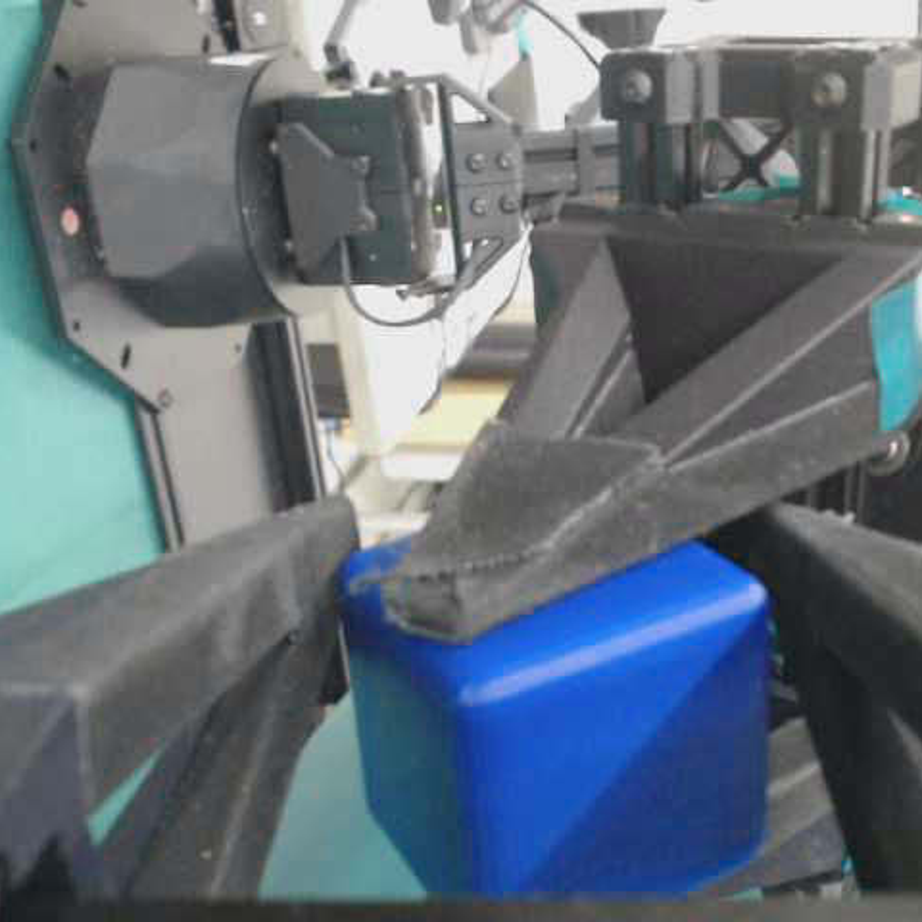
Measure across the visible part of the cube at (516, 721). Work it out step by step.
True size ≈ 4.8 cm
Edges: (360, 722), (767, 720)
Apparent size = √((767 - 360)² + (722 - 720)²) = 407 px
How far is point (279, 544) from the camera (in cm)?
13.0
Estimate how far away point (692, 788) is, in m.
0.144
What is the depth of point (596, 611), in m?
0.138
